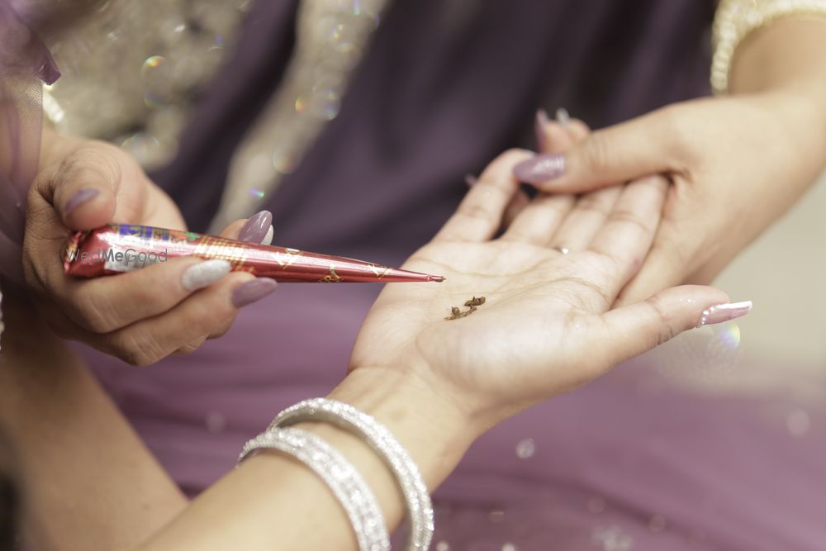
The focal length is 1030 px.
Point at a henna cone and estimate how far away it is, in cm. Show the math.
Position in the image: (241, 258)
Edges: (69, 244), (443, 277)
Size in the image = sqrt((443 - 69)^2 + (277 - 244)^2) = 375 px
Actual size: about 13.5 cm
Depth = focal length * actual size / size in the image = 1030 * 13.5 / 375 = 37.1 cm
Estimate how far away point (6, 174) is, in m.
0.403
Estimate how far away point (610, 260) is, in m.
0.441
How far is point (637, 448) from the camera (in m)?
0.488
